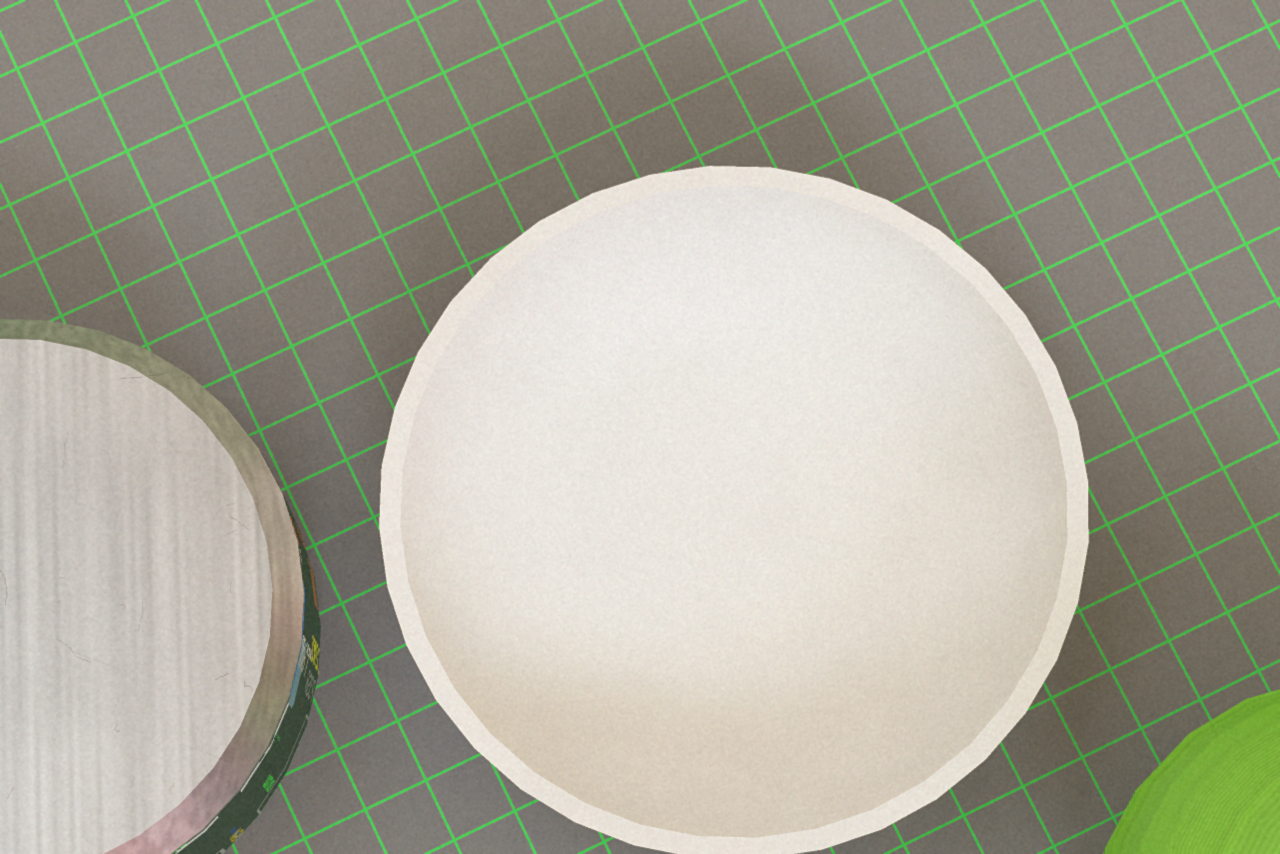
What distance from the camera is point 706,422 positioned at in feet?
1.771

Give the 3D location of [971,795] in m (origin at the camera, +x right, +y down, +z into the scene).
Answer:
(0.049, 0.054, 0.531)

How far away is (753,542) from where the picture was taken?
0.536 metres

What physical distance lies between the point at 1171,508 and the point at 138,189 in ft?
0.541

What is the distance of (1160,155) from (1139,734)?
0.296 ft

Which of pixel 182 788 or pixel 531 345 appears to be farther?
pixel 531 345

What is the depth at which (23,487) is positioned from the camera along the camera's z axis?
0.506m

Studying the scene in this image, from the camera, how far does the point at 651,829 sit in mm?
502

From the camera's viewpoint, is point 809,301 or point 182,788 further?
point 809,301

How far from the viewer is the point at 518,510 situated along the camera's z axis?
0.535m

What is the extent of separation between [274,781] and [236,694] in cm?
2.7

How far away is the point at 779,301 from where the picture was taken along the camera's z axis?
53.9 centimetres

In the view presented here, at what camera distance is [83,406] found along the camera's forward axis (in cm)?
50.9

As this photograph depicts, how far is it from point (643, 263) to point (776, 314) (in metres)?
0.022

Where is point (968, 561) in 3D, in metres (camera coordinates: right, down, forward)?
(0.049, 0.020, 0.531)

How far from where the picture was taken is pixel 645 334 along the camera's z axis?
540 mm

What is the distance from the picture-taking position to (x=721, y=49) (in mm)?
558

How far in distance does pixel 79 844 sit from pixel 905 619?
12.6cm

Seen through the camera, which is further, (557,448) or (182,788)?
(557,448)

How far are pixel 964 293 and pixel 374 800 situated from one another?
0.114m

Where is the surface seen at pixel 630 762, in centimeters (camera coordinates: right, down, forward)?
(-0.1, 4.9, 52.2)
